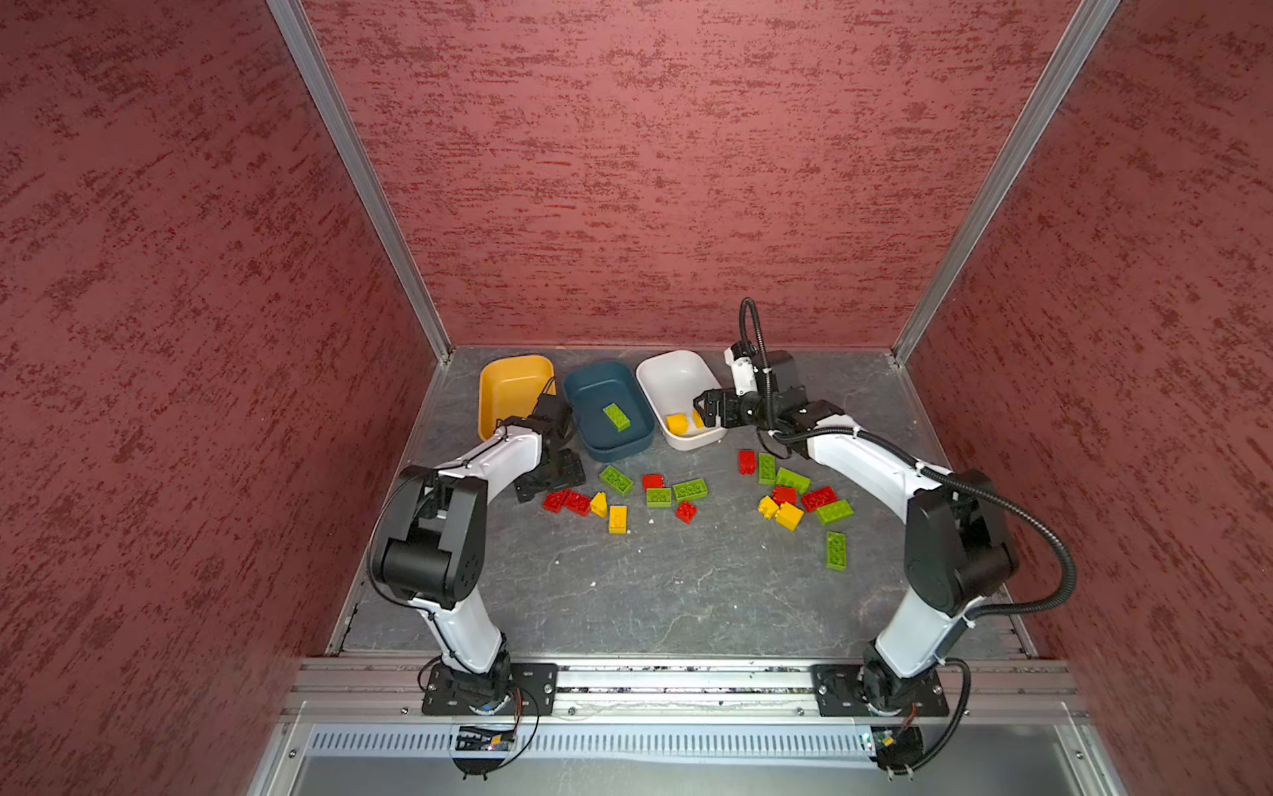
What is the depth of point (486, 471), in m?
0.552
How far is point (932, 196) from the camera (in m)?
0.955
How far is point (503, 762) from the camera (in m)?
0.693
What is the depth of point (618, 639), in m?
0.806
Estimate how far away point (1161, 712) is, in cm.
63.4
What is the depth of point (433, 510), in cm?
53.4
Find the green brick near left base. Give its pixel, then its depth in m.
(621, 422), 1.073 m
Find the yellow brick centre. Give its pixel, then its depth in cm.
(677, 424), 105.6 cm
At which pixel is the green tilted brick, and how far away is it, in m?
(610, 475), 0.985 m
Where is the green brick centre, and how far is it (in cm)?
(696, 489), 96.5 cm
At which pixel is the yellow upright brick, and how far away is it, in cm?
(618, 515), 94.0 cm
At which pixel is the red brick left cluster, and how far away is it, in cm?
(578, 505), 94.6 cm
